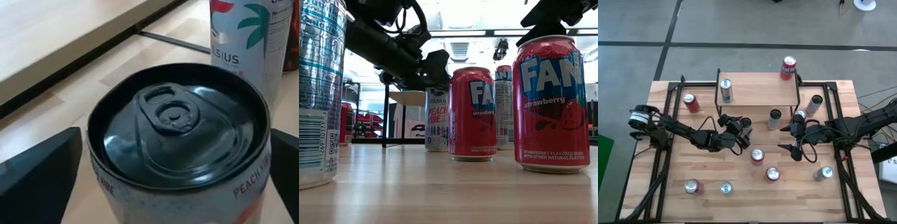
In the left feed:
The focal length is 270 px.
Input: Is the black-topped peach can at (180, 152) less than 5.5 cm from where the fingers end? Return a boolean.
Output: true
